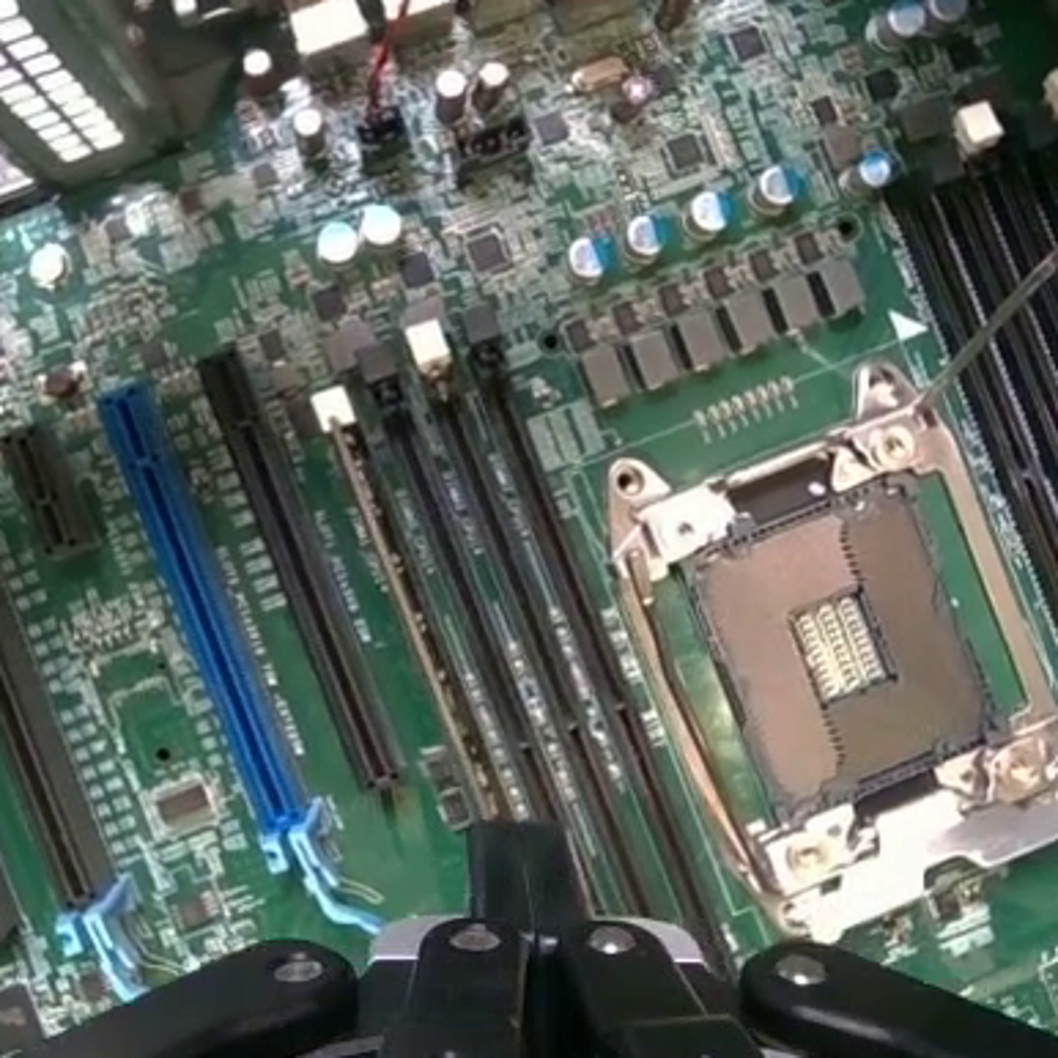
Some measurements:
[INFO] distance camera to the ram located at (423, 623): 21.7 cm
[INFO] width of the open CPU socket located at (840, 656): 7.8 cm
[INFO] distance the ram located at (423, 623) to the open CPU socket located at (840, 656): 8.7 cm
